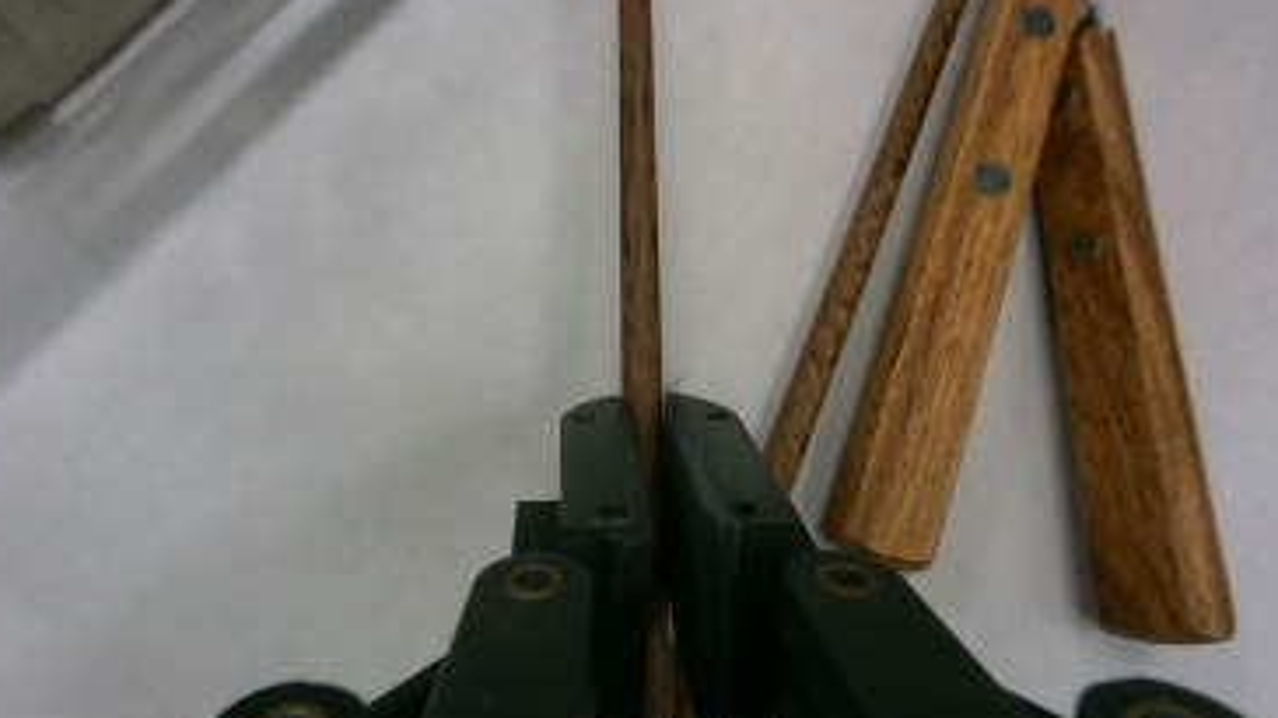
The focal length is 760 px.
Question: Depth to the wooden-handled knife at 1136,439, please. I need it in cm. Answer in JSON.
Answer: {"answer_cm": 11.3}

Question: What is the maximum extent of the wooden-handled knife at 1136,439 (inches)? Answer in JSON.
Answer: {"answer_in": 3.7}

